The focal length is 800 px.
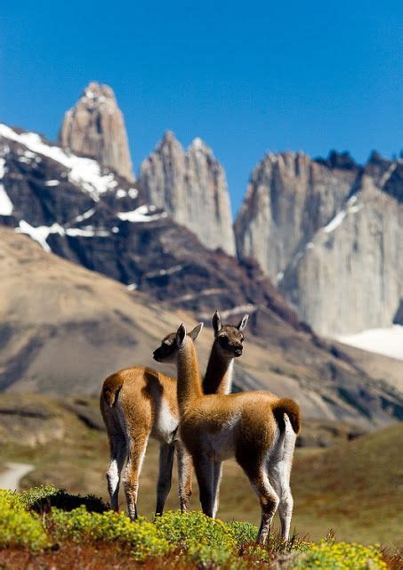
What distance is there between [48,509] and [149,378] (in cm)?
433

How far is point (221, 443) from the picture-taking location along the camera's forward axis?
19703 millimetres

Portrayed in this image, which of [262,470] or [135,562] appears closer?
[135,562]

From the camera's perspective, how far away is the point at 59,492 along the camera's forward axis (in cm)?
2406

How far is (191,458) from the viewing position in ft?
67.4

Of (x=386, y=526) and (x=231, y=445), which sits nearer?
(x=231, y=445)

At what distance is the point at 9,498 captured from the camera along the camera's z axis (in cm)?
2056

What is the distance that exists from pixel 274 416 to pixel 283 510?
7.72ft

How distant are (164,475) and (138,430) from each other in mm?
1725

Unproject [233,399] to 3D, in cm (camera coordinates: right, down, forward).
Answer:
(81, 288, 2000)

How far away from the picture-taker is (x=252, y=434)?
19266 mm

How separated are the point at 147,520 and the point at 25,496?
4.57 metres

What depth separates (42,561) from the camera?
14453 mm

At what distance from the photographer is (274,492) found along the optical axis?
19.1 m

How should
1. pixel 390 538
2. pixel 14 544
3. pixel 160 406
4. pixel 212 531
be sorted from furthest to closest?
1. pixel 390 538
2. pixel 160 406
3. pixel 212 531
4. pixel 14 544

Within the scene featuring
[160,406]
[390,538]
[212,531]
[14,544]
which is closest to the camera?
[14,544]

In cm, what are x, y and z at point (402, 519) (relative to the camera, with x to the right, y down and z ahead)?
(1964, 2290, 7769)

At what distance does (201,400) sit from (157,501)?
10.8 feet

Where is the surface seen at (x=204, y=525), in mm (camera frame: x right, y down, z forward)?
(61, 5542, 18312)

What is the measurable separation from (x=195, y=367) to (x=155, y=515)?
13.2ft

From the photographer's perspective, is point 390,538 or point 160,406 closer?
point 160,406

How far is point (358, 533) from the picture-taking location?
2918 inches

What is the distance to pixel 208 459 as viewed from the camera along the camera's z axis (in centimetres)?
1981
